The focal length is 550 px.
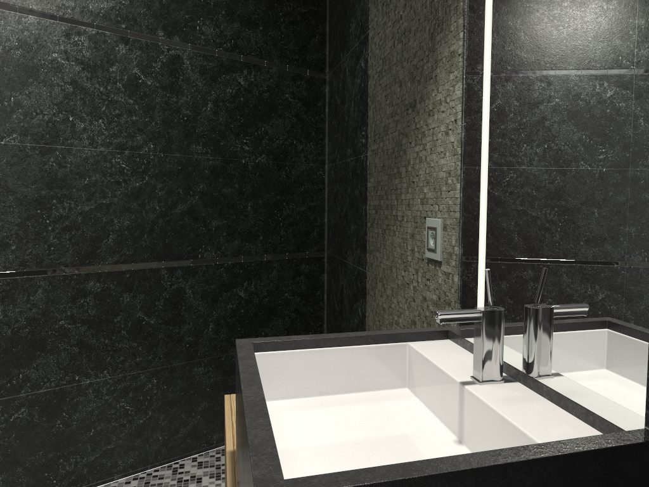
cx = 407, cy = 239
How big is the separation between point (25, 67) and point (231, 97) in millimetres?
950

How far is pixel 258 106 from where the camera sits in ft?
10.4

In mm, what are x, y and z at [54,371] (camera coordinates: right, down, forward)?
(-1613, 601, 2526)

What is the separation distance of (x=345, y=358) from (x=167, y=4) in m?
2.25

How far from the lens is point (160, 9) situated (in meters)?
2.76

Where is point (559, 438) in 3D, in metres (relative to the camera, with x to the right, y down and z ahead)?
(0.25, 0.33, 0.91)

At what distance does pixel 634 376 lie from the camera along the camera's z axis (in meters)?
0.86

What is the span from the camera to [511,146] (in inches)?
48.0

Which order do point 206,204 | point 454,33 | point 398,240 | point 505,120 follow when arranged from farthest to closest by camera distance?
point 206,204 → point 398,240 → point 454,33 → point 505,120

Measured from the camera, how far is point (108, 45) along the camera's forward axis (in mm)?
2602

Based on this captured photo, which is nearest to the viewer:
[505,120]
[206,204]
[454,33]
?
[505,120]

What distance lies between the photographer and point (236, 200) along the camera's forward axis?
3.11 m

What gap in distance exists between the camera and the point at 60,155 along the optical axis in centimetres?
249

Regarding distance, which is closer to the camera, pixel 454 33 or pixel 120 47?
pixel 454 33

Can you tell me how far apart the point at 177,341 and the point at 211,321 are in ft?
0.68

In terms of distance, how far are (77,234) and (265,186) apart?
101 centimetres

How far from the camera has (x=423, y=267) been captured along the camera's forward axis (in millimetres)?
1874

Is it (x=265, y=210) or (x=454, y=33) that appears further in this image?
(x=265, y=210)

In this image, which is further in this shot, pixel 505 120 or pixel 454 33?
pixel 454 33

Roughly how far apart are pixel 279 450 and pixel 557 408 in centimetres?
56

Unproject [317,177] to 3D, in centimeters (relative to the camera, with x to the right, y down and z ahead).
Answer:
(-57, -39, 350)

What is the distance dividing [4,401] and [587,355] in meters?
2.56

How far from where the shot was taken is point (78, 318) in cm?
258
